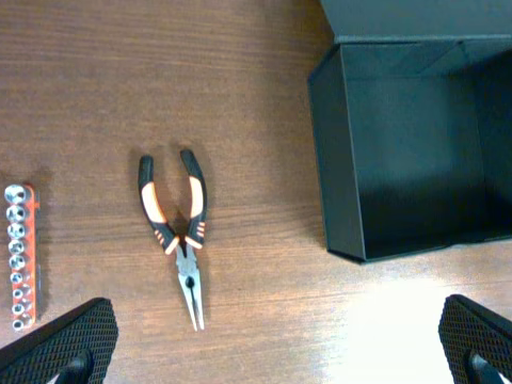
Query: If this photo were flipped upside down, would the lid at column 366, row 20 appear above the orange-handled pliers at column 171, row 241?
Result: no
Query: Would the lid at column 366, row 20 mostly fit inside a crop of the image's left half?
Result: no
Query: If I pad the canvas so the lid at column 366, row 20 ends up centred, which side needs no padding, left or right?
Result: left
